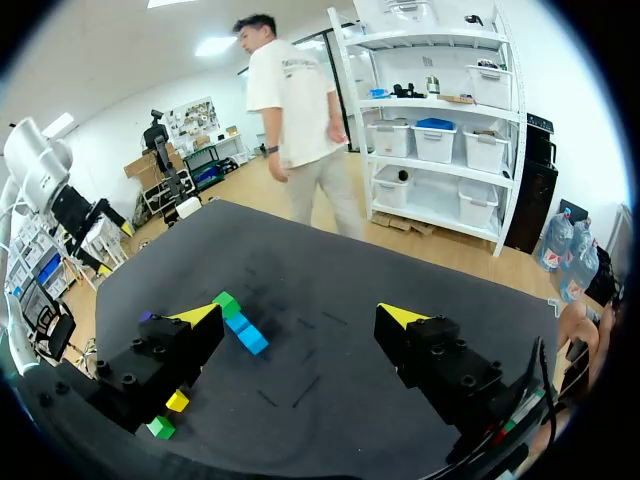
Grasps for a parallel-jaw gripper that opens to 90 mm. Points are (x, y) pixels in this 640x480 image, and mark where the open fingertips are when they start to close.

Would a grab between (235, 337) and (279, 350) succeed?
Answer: Yes

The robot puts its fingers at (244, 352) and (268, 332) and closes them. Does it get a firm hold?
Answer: Yes

